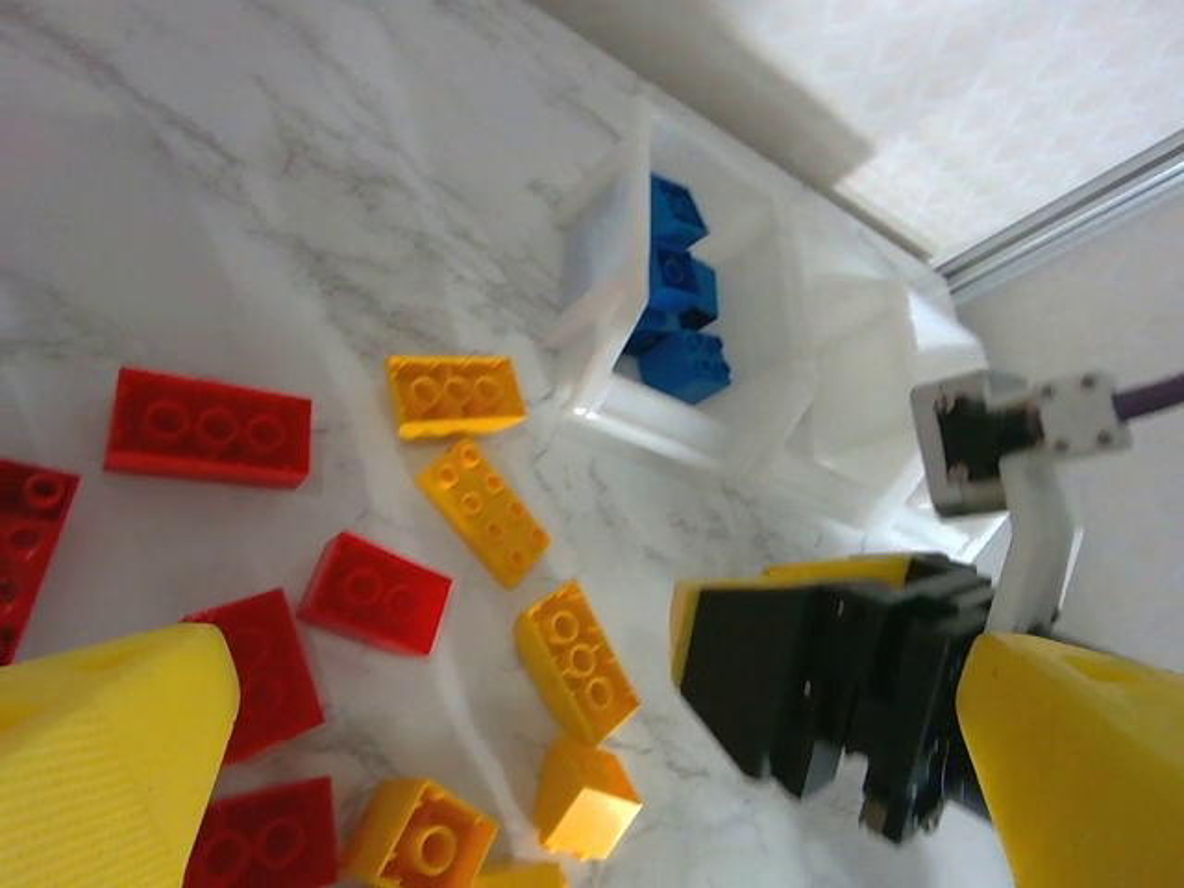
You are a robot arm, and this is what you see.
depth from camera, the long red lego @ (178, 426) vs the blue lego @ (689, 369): closer
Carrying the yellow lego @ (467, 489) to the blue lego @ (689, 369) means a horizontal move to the right in the frame.
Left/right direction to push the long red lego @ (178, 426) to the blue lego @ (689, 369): right.
